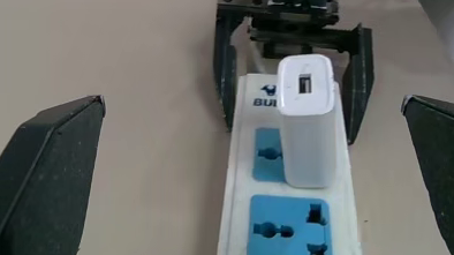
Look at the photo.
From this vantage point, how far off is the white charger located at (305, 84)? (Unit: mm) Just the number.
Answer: 187
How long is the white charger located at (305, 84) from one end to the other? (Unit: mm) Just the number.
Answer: 57
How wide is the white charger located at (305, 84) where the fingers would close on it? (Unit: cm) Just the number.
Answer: 2.0
